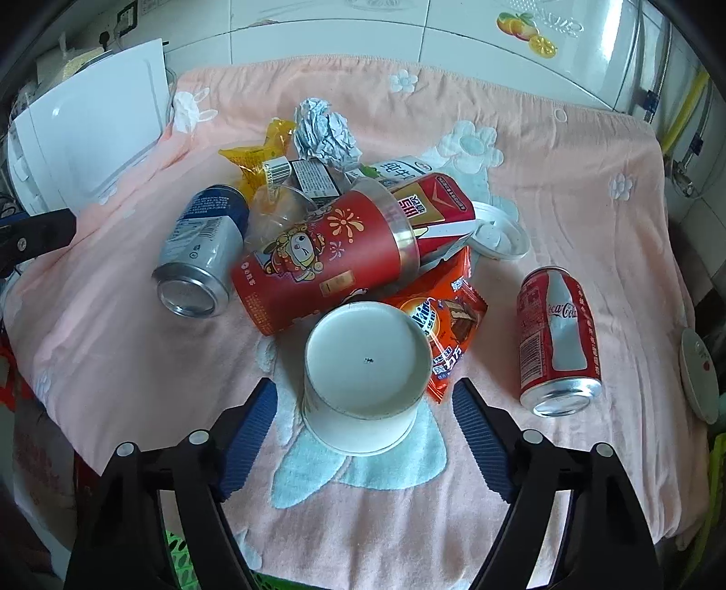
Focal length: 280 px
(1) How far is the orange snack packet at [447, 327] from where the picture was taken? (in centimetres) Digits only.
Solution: 17.9
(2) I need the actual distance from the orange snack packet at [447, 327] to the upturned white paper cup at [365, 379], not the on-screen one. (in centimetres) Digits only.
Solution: 9.1
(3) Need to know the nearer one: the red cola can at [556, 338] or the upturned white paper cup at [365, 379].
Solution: upturned white paper cup
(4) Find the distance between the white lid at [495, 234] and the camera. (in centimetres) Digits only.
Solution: 28.6
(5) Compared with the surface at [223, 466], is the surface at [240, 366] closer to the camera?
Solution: nope
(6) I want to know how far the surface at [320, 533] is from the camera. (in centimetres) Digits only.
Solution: 12.3
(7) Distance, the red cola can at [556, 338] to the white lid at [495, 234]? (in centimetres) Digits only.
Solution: 16.9
